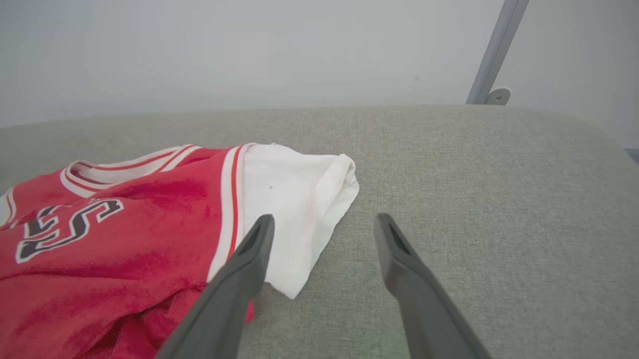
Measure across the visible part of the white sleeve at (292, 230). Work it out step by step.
Real size ≈ 11.7 cm
Endpoints: (284, 293), (304, 154)
Size in the image = √((304 − 284)² + (293 − 154)²) = 140 px
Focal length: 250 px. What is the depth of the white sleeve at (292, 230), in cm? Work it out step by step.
Distance = focal length × real size / size in the image = 250 × 11.7 / 140 = 20.9 cm
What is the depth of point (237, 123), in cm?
32.5
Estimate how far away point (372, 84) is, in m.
0.46
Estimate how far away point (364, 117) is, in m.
0.31
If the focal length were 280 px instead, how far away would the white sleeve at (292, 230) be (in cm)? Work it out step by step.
Distance = focal length × real size / size in the image = 280 × 11.7 / 140 = 23.4 cm
